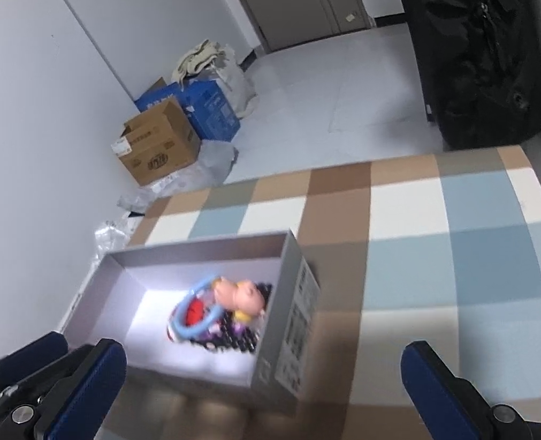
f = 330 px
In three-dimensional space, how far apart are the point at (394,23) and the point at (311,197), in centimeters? Somewhere around 228.4 cm.
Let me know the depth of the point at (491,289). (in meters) I'd estimate 0.172 m.
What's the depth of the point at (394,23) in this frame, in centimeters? Estimated at 192.5 cm.
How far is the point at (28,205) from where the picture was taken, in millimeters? It's 843 mm away.
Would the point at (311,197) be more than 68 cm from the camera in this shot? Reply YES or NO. NO
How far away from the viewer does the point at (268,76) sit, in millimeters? I'd estimate 1951 mm.
